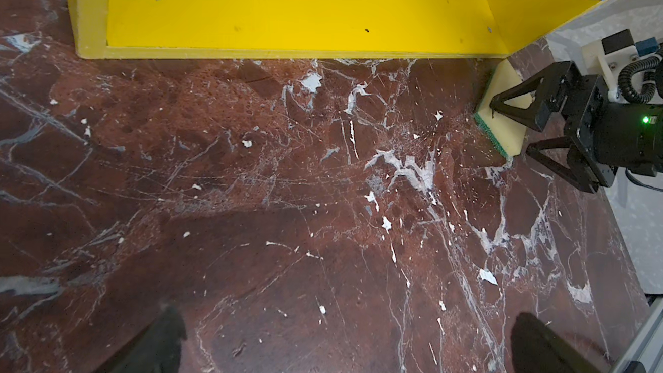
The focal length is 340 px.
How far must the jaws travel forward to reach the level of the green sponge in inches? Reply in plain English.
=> 12.7in.
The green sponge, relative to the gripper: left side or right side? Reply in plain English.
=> For the green sponge, it's right.
